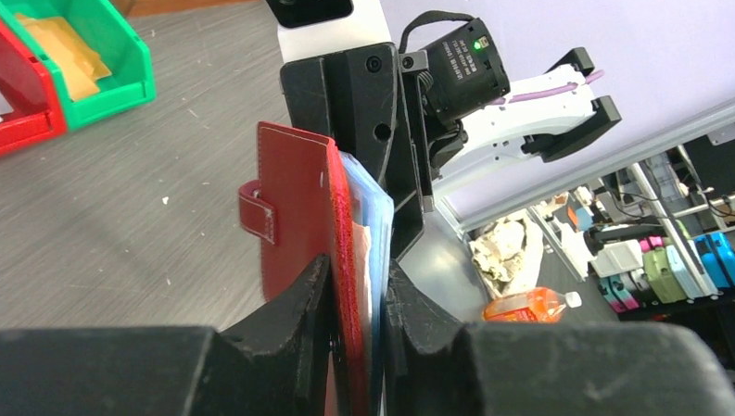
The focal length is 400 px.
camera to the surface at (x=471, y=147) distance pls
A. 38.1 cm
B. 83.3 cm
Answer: A
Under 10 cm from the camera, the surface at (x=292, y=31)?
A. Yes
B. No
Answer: B
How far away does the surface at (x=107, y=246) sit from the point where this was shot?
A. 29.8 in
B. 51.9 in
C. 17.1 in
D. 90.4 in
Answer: C
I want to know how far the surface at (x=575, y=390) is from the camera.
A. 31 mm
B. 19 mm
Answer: A
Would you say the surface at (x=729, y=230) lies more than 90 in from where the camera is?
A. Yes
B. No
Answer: A
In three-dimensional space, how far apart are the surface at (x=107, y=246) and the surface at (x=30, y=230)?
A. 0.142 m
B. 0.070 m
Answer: B
